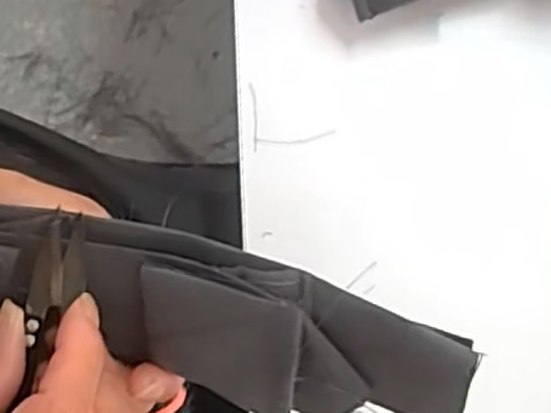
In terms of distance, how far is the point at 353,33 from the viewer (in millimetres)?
393

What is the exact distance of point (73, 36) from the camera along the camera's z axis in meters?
1.243

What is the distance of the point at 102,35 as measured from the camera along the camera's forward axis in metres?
1.243

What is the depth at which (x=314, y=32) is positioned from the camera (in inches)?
15.47

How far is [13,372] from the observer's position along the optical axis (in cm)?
24.6

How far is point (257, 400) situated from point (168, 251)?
0.054 metres

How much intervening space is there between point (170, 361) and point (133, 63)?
1030 mm

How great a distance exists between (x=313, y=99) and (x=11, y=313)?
18.8 centimetres

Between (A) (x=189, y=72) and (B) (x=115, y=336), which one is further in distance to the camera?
(A) (x=189, y=72)

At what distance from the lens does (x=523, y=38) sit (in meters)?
0.392

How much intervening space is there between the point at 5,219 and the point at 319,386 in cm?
11.3

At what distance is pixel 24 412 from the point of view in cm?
21.8

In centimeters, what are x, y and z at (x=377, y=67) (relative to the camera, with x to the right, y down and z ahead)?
(4.9, -6.7, 39.0)

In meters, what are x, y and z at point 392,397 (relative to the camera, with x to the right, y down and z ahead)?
(0.036, 0.058, 0.246)

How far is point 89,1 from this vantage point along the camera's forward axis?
1.256 m

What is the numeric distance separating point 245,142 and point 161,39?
0.910m

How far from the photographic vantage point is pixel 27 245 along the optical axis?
25.5 centimetres

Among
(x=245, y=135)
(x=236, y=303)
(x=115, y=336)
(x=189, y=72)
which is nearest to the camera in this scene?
(x=236, y=303)

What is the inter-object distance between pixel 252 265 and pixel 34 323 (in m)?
0.073

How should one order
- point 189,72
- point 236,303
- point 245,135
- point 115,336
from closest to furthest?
point 236,303 → point 115,336 → point 245,135 → point 189,72

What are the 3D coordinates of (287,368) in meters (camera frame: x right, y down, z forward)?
(0.004, 0.048, 0.239)
